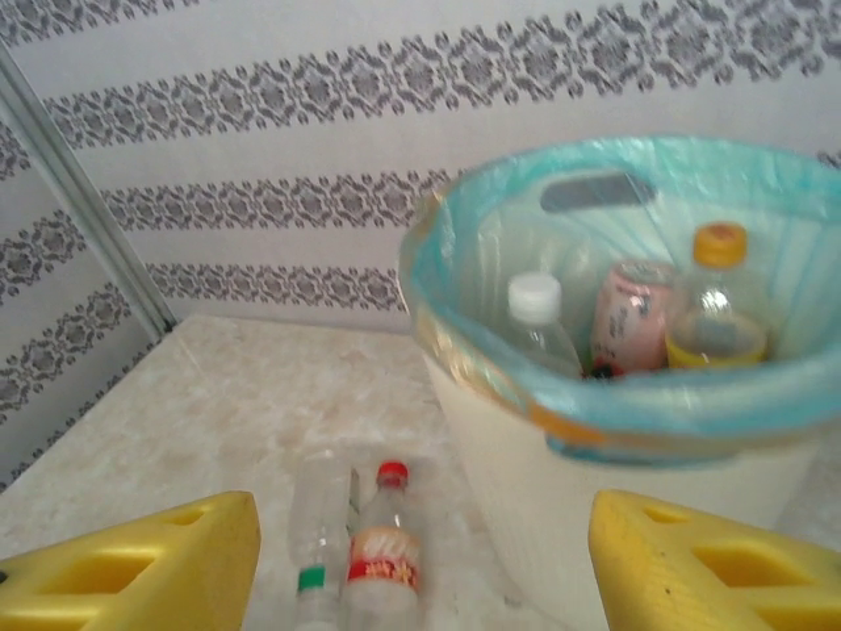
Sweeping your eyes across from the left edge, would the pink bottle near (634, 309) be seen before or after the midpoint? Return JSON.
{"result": "after"}
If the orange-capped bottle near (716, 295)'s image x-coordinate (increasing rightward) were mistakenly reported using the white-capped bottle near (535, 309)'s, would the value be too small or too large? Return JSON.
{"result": "too small"}
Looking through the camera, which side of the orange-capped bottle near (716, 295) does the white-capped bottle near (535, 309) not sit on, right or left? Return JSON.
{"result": "right"}
